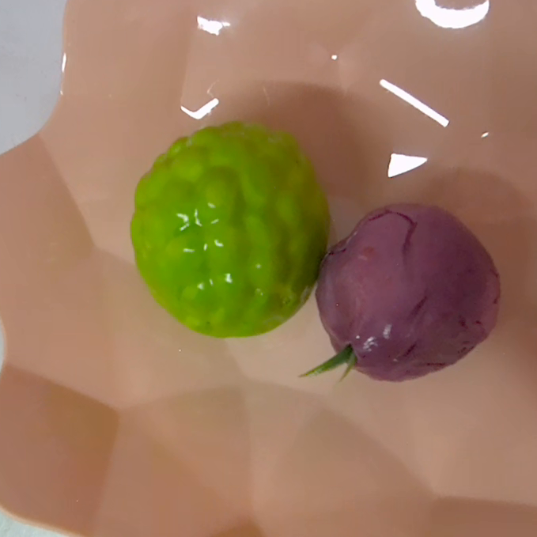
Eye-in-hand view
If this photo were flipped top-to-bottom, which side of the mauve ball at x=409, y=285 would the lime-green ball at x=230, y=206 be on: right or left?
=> left
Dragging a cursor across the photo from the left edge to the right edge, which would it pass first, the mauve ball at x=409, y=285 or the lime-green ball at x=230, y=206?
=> the lime-green ball
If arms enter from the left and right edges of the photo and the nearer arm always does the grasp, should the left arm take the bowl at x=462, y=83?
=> no
